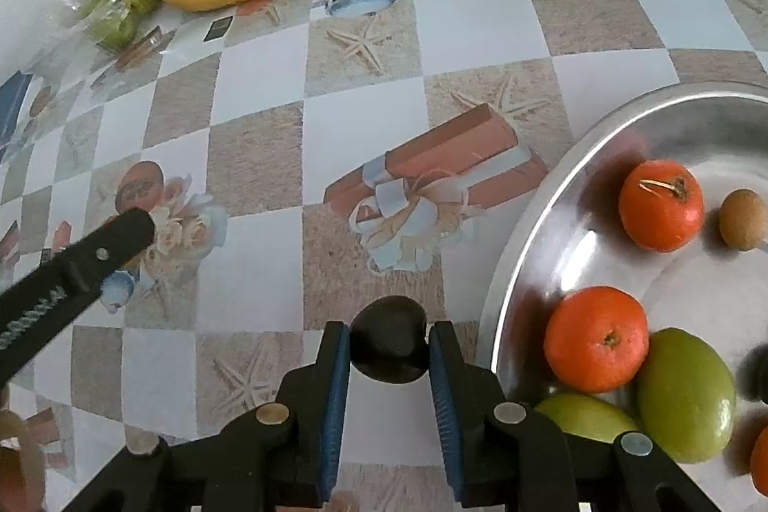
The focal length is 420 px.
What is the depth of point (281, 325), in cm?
19.1
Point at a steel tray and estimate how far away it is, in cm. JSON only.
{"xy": [531, 234], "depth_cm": 13.9}
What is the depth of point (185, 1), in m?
0.265
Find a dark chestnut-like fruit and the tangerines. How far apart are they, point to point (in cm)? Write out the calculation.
Dark chestnut-like fruit: pixel (389, 346), depth ≈ 11.3 cm
Tangerines: pixel (596, 338), depth ≈ 12.2 cm
Offset across the image ≈ 6.7 cm
Depth offset = 12.2 - 11.3 = 0.9 cm
Straight-line distance = sqrt(offset across the image^2 + depth offset^2) = sqrt(6.7^2 + 0.9^2) = 6.8 cm
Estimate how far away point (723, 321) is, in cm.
13.2
